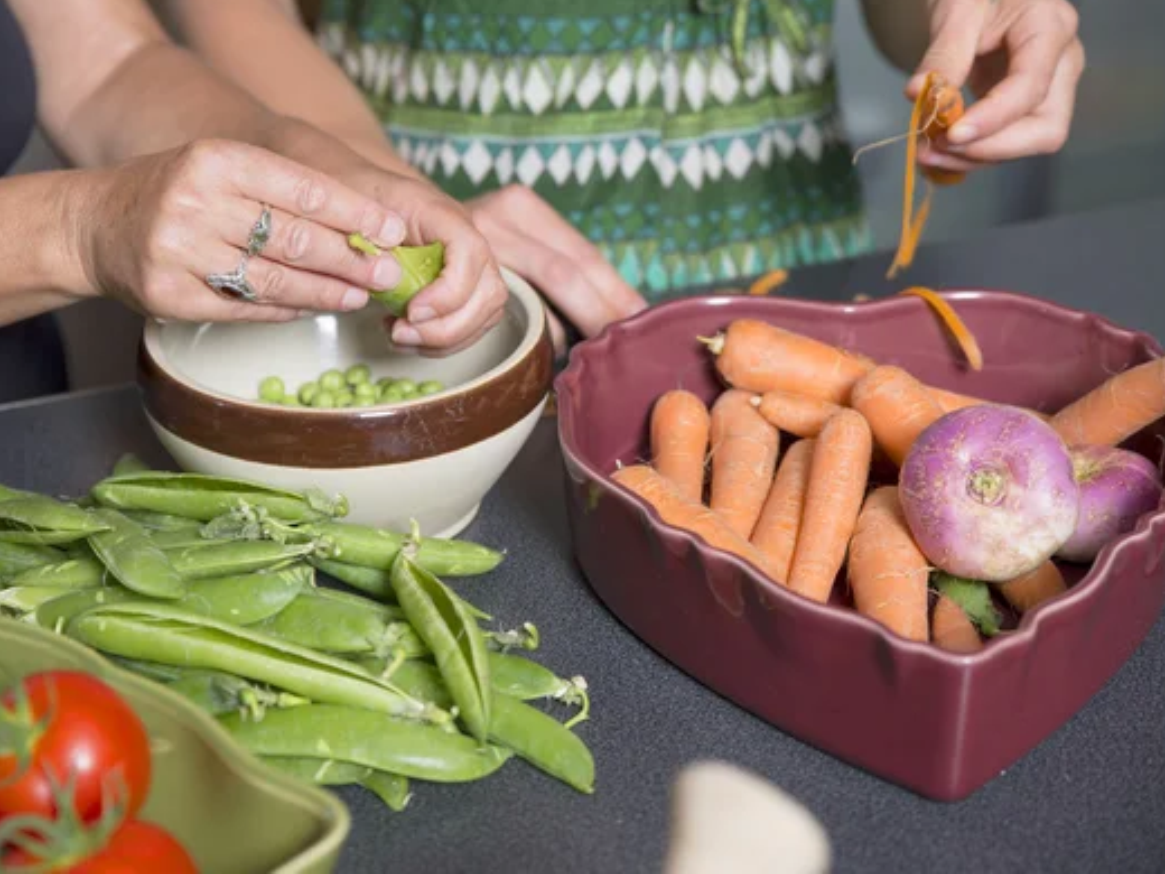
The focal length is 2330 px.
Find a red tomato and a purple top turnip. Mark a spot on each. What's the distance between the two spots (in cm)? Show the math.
Red tomato: pixel (63, 754), depth: about 70.6 cm
Purple top turnip: pixel (989, 491), depth: about 86.2 cm
Offset across the image: about 32.0 cm
Depth offset = 86.2 - 70.6 = 15.6 cm
Straight-line distance = sqrt(offset across the image^2 + depth offset^2) = sqrt(32.0^2 + 15.6^2) = 35.6 cm
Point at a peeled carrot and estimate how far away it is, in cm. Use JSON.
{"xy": [832, 503], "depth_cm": 92.1}
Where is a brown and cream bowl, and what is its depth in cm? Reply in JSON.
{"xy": [352, 442], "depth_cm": 92.0}
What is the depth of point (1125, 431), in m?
0.941
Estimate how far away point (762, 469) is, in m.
0.969
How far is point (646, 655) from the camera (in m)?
0.912
